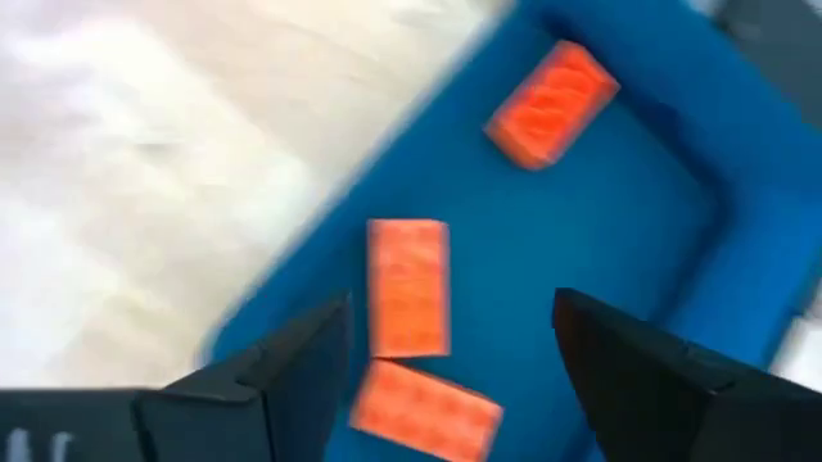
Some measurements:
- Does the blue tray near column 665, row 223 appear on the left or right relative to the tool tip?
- right
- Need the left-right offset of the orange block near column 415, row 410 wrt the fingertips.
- 10 millimetres left
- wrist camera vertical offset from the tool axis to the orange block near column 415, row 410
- 83 millimetres down
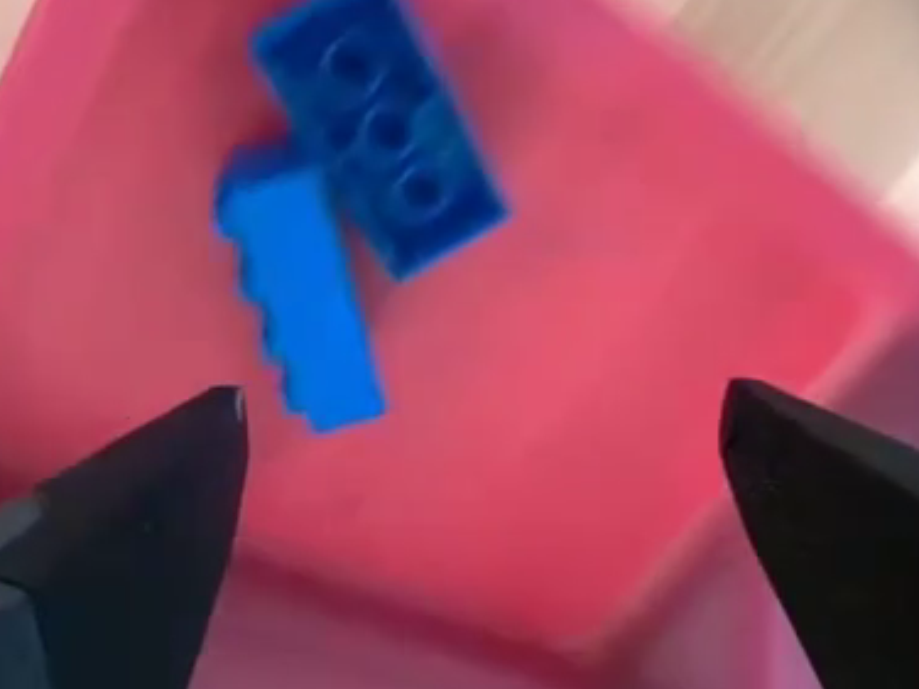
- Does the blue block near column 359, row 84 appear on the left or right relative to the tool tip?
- left
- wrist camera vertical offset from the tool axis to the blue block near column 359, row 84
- 37 millimetres up
